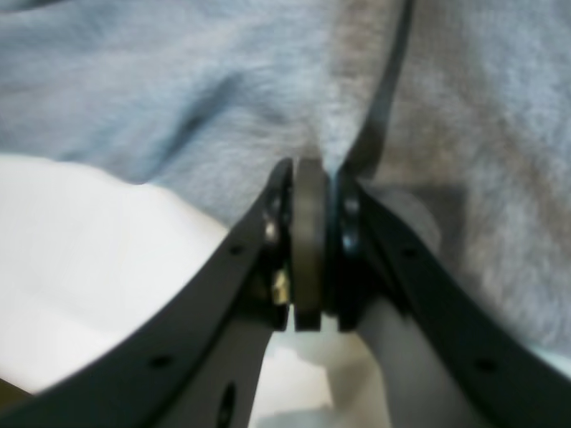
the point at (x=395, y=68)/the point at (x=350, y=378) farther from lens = The point at (x=350, y=378).
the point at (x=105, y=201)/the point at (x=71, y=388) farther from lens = The point at (x=105, y=201).
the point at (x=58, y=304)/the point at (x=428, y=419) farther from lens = The point at (x=58, y=304).
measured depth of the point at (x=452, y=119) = 4.9 inches.
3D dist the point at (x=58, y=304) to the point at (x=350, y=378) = 7.2 inches.
